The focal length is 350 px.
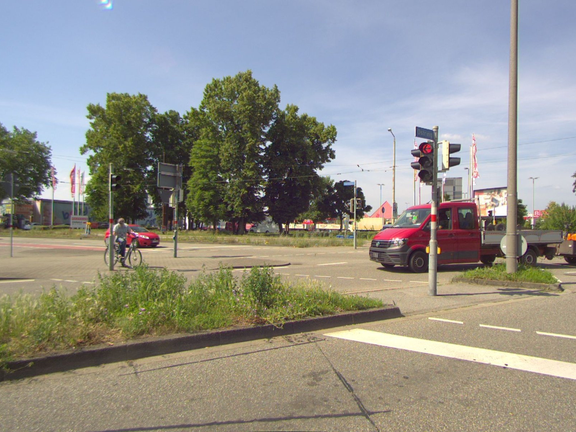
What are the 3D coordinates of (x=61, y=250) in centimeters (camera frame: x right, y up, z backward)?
(-1186, -174, -1863)

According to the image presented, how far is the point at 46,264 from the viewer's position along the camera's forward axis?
1210cm

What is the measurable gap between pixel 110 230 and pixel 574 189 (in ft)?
152

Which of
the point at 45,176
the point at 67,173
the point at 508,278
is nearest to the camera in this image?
the point at 508,278

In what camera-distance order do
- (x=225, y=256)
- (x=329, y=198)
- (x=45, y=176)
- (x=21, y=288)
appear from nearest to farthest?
(x=21, y=288) < (x=225, y=256) < (x=329, y=198) < (x=45, y=176)

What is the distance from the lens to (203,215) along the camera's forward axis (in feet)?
160

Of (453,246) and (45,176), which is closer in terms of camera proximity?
(453,246)

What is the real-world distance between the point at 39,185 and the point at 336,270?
8644cm

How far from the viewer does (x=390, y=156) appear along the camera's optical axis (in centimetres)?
3718

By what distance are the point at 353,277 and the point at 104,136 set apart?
61228 mm

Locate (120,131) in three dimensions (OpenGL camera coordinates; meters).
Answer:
(-25.90, 12.61, -55.16)

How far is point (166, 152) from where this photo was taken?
58600 mm

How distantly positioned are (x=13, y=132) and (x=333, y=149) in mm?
70169

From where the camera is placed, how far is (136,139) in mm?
58097

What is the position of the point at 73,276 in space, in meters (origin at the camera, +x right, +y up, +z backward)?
(-6.04, -1.64, -9.99)

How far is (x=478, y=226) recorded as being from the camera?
12.1 metres

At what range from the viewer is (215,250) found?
63.5 ft

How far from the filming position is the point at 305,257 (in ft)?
52.9

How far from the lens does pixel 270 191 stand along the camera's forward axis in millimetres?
51424

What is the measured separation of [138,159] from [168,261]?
166 feet

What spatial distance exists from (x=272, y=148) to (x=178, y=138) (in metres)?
20.9

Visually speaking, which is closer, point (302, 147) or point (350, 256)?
point (350, 256)

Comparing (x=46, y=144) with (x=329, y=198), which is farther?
(x=46, y=144)
